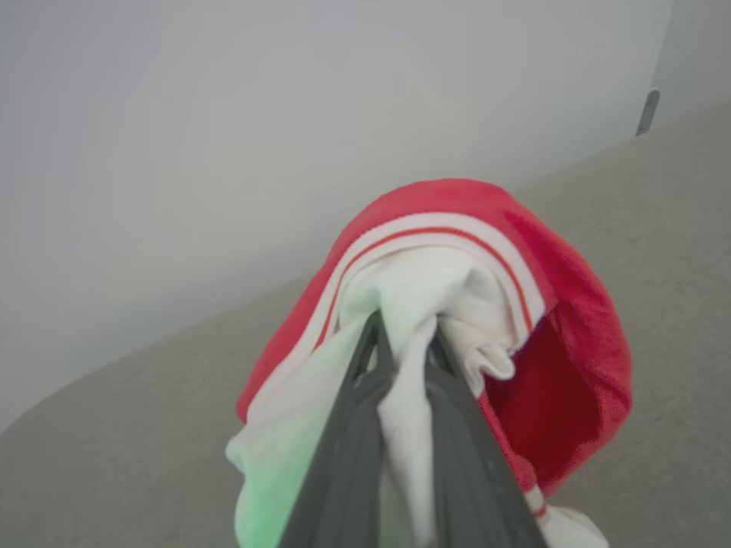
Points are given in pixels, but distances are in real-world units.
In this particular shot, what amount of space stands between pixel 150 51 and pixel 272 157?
14.7cm

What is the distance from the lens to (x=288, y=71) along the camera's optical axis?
14.87 inches

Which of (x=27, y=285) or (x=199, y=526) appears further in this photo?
(x=27, y=285)

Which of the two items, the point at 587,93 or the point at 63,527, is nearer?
the point at 63,527

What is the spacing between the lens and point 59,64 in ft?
1.06

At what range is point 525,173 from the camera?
56.6cm

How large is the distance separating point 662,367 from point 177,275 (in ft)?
1.77

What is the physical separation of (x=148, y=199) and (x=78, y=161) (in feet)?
0.23

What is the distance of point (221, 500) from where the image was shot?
0.901ft

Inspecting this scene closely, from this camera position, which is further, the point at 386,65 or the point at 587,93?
the point at 587,93

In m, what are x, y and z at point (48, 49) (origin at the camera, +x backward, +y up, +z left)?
(-0.313, 0.185, 0.262)

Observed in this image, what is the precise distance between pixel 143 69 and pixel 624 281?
457 mm

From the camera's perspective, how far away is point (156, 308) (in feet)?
1.70

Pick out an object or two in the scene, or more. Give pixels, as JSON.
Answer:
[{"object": "garment", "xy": [572, 343]}]

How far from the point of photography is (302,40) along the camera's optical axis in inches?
14.21

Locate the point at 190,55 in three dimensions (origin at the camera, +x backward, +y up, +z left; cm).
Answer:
(-34.6, 19.9, 15.9)

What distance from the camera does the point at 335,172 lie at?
0.48 meters

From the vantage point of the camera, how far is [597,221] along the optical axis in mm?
335
